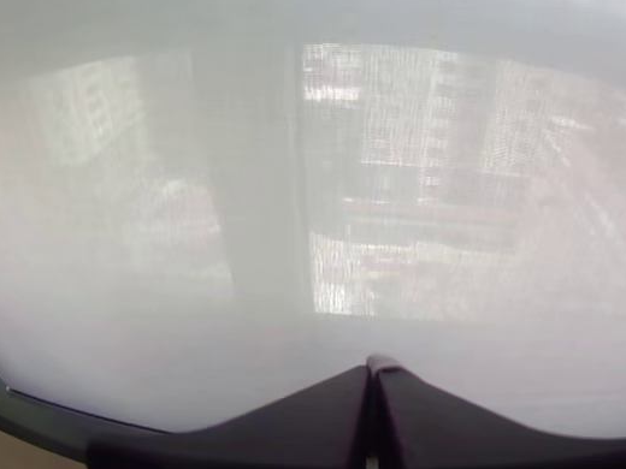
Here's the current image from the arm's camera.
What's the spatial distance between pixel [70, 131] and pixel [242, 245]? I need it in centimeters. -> 17.6
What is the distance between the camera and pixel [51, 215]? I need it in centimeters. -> 34.0
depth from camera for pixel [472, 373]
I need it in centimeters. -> 38.1
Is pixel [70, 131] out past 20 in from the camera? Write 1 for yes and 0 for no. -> 0
